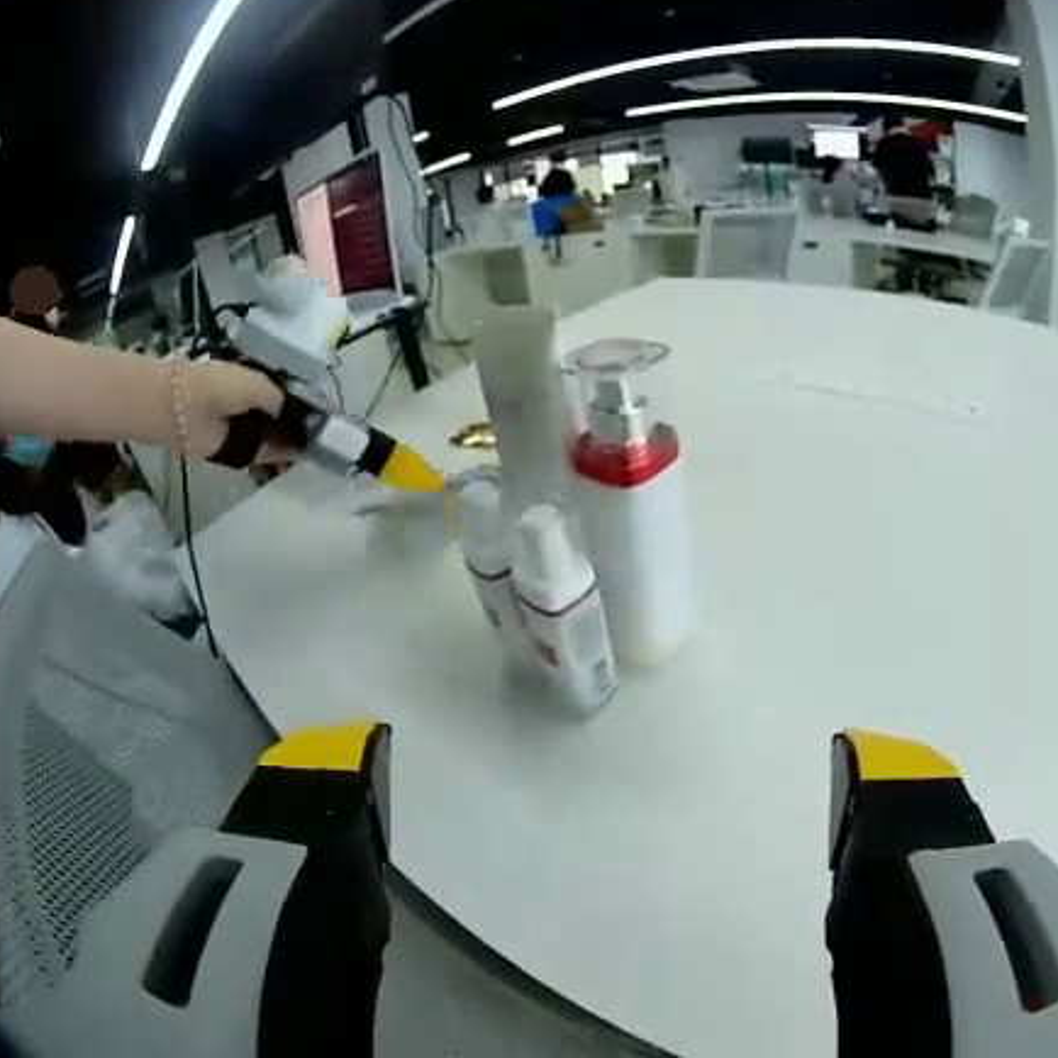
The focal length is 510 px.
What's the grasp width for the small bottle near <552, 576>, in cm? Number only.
3.3
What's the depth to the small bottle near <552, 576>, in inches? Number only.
7.8
